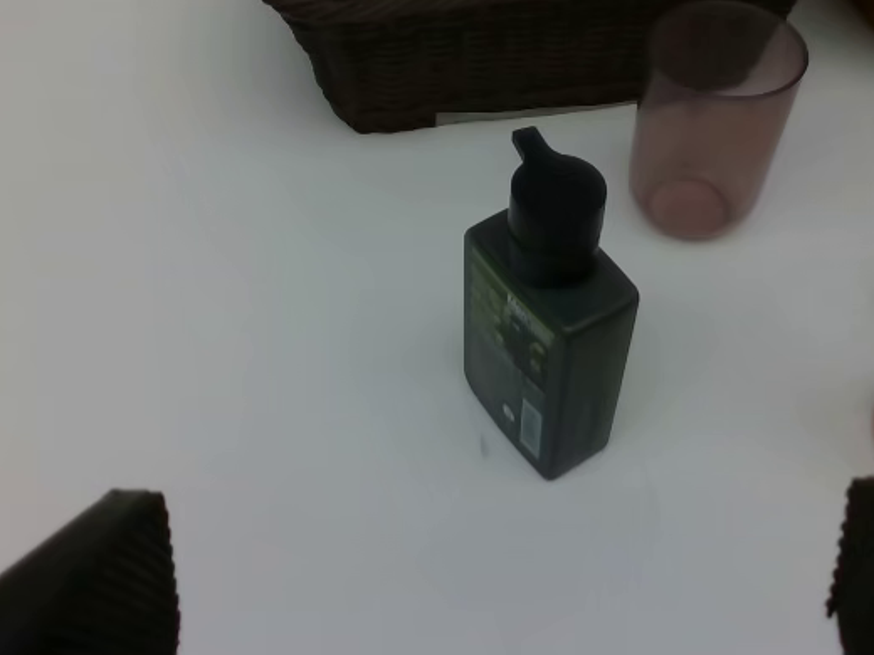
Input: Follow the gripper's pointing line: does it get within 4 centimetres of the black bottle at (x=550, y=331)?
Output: Nope
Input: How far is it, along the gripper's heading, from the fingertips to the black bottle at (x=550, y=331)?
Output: Roughly 20 centimetres
